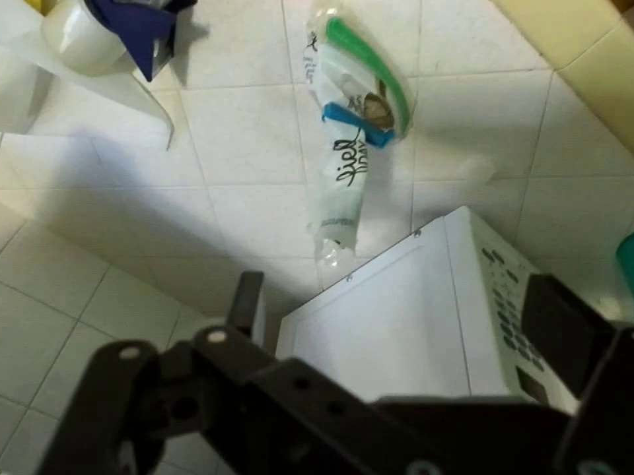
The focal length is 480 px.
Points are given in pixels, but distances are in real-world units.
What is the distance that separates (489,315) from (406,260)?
131 millimetres

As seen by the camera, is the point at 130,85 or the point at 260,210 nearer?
the point at 130,85

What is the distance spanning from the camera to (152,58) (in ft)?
1.216

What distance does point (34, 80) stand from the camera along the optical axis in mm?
420

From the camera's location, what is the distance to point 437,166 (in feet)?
1.556

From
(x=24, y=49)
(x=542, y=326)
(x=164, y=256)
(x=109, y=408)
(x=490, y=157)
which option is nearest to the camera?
(x=109, y=408)

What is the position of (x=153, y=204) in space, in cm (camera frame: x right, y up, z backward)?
(-18.6, 3.7, -54.5)

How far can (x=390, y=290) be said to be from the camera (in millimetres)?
491

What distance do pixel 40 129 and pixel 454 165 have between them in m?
0.414

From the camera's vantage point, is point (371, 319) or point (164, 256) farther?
point (164, 256)

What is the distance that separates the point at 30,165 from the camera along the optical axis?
0.523 m

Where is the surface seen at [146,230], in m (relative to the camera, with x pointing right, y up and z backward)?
(-0.204, 0.008, -0.574)

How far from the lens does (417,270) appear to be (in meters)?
0.475

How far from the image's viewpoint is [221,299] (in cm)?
64.8

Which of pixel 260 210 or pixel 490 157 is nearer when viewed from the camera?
pixel 490 157

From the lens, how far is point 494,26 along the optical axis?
15.20 inches

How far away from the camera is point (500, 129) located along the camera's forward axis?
44.4 centimetres

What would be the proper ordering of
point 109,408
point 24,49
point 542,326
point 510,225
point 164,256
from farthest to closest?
1. point 164,256
2. point 510,225
3. point 24,49
4. point 542,326
5. point 109,408

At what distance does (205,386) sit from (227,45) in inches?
14.36

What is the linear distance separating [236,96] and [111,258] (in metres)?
0.298

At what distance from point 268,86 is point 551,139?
25.9 cm

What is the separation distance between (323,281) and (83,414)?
51.5 cm

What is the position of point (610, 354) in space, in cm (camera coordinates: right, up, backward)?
(6.4, -2.6, -10.8)
